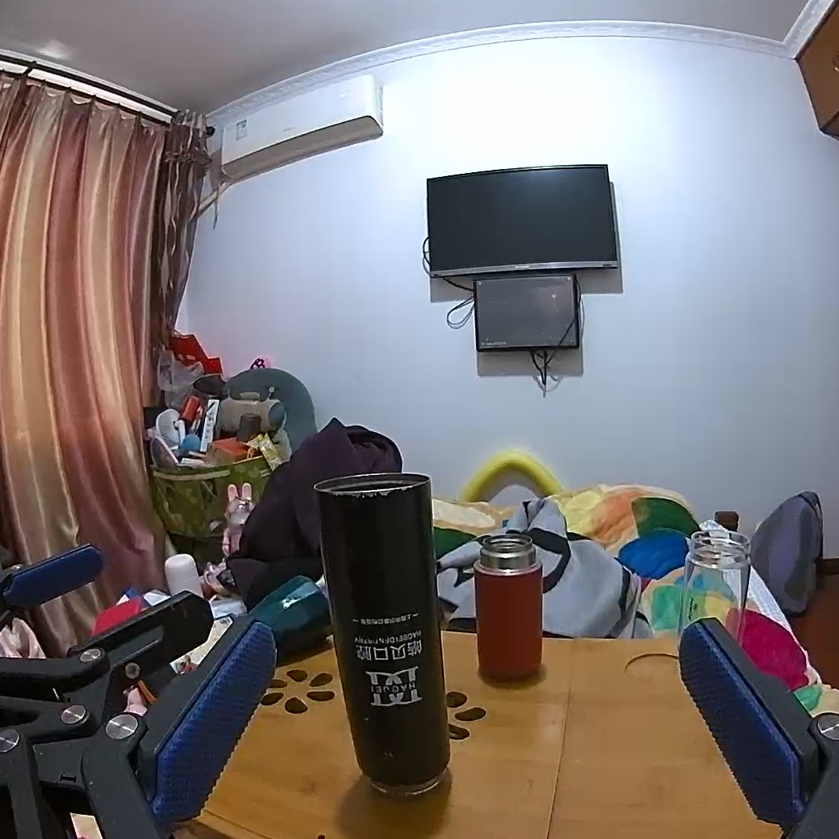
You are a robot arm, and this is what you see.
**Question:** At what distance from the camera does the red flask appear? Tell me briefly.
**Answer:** Depth: 40.1 cm.

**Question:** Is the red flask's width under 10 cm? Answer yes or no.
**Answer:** yes

